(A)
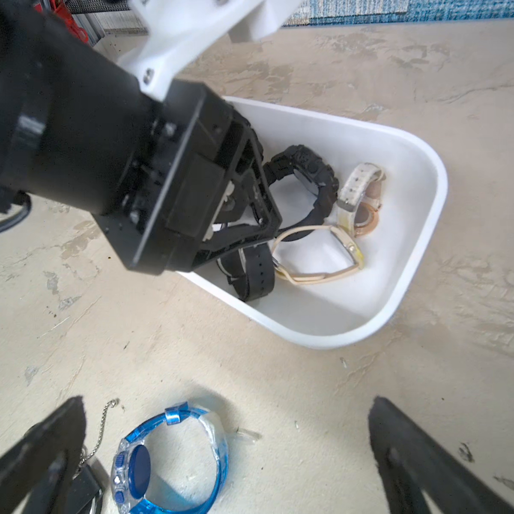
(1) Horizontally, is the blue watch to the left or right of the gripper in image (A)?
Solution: left
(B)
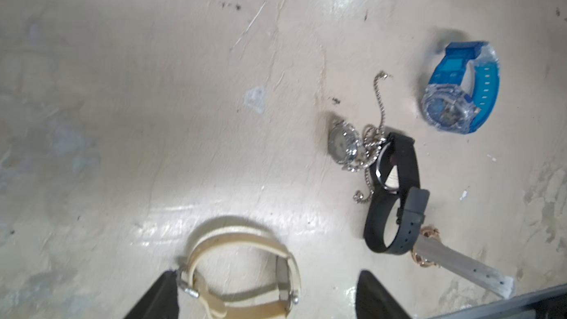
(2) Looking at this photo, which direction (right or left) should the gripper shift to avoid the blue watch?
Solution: left
